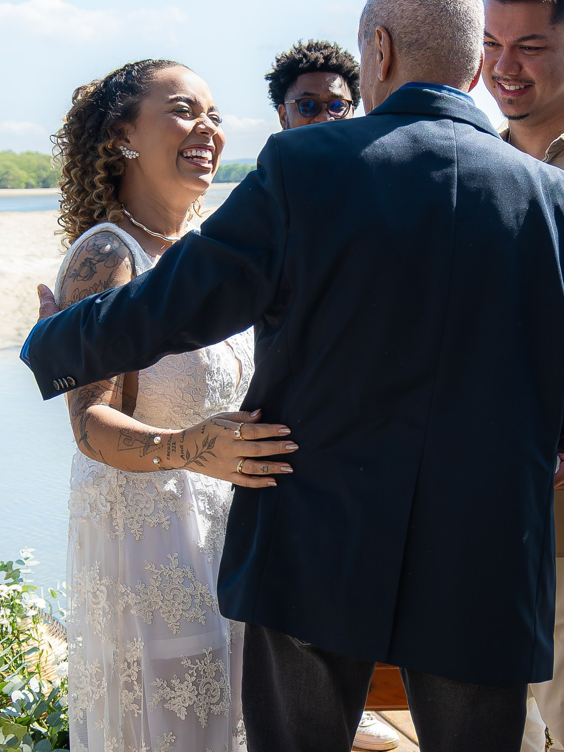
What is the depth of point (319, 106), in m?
3.944
